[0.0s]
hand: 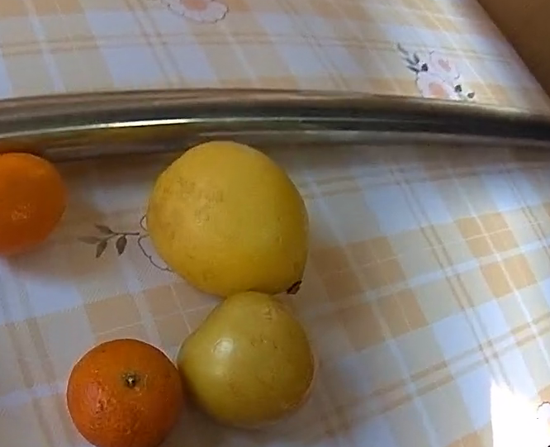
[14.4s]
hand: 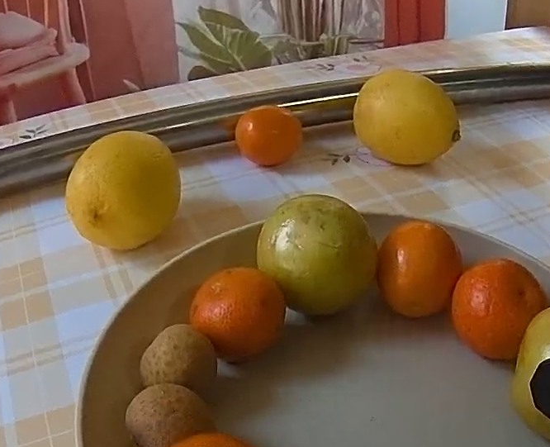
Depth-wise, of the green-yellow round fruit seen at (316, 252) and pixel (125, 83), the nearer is the green-yellow round fruit seen at (316, 252).
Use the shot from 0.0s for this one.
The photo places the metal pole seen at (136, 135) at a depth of 24 centimeters.
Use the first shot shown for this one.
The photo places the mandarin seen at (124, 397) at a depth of 18 centimeters.
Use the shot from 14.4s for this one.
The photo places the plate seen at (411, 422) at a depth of 21 centimeters.
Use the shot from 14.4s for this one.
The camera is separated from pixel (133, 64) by 77 centimeters.
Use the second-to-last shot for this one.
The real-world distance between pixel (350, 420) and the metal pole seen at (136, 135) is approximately 14 centimeters.
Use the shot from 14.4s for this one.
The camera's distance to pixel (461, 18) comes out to 90 centimeters.
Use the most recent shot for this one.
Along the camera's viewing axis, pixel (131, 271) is 29 centimeters out.
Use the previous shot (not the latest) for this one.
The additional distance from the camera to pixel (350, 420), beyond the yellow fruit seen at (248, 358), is 5 centimeters.
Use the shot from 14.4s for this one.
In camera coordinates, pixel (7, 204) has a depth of 34 centimeters.
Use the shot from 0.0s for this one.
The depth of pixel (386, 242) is 30 centimeters.
